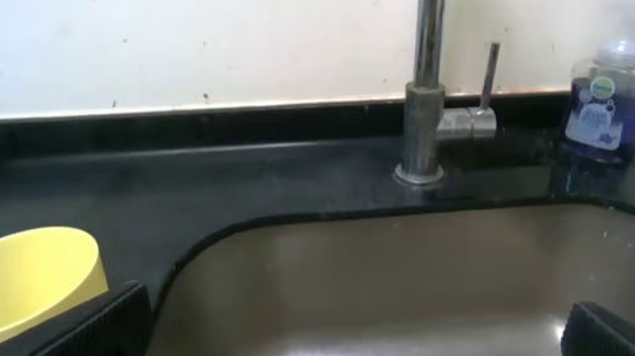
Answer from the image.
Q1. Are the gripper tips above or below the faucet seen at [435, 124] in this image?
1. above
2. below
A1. 2

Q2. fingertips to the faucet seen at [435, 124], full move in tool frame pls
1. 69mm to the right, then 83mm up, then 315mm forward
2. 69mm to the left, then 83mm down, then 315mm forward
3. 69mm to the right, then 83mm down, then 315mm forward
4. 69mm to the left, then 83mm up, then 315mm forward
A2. 3

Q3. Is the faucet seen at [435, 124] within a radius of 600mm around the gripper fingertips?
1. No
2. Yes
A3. 2

